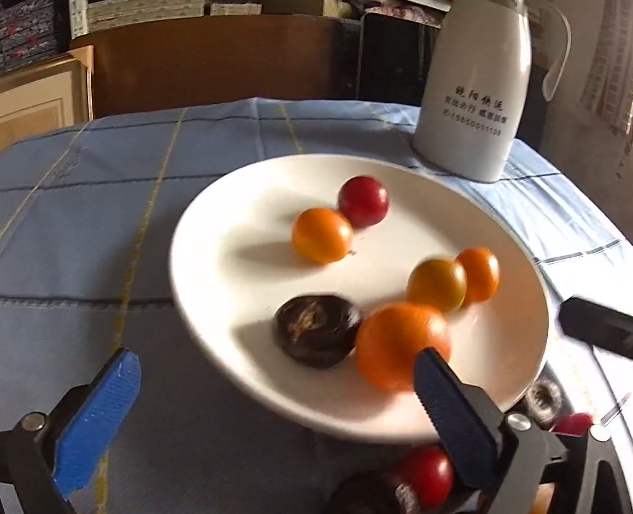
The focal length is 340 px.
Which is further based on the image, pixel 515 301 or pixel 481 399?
pixel 515 301

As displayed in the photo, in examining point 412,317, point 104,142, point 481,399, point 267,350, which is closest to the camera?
point 481,399

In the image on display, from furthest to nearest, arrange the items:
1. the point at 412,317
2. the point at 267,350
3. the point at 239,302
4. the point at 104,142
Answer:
1. the point at 104,142
2. the point at 239,302
3. the point at 267,350
4. the point at 412,317

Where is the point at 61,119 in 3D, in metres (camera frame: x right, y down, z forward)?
(-0.785, -0.441, 0.765)

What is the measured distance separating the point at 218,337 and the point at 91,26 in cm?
117.4

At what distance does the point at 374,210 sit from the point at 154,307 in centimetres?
17.2

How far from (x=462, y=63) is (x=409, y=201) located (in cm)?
20.4

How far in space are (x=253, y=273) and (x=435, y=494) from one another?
17.0cm

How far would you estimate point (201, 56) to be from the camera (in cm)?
87.7

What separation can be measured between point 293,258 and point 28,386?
0.644ft

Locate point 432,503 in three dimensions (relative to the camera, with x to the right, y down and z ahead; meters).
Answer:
(0.055, 0.107, 0.112)

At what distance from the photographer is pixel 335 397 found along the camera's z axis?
15.2cm

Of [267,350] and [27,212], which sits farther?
[27,212]

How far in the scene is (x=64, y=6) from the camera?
0.637 metres

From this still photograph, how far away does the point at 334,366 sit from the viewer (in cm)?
16.8

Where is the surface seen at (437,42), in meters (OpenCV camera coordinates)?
(0.165, -0.274, 0.351)

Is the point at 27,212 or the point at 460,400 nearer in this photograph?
the point at 460,400

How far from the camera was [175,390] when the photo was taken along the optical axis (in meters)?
0.156

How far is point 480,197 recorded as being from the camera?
1.196ft

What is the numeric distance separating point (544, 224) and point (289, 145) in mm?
338

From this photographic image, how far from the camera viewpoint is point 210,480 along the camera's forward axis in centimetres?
12.4

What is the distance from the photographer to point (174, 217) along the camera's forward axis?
263mm

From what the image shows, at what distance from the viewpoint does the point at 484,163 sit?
1.265ft
